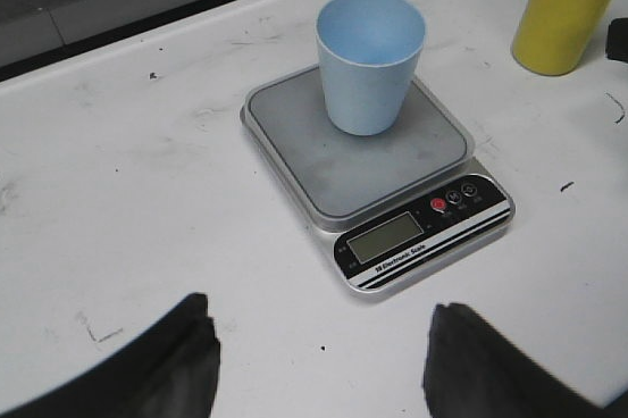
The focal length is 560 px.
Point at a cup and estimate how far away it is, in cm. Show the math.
Pixel: (370, 31)
Edge pixels: (319, 63), (416, 63)
Size in the image = 416 − 319 = 97 px
Real size ≈ 6.5 cm
Depth = focal length × real size / size in the image = 560 × 6.5 / 97 = 37.5 cm
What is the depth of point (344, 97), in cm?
39.0
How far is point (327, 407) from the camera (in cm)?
35.5
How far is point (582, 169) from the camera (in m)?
0.47
